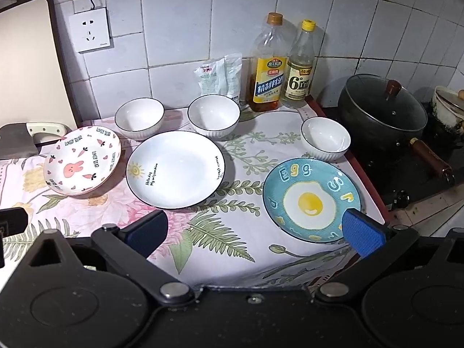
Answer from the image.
The width of the white plate at <175, 169> is 8.1in.
In the real scene, the white plate at <175, 169> and the packet at <218, 77> are separated by 9.6in, point to point.
From where the picture was taken, the pink rabbit plate at <82, 163> is about 20.8in away.
The scene depth at the black pot at <385, 114> is 23.9in.
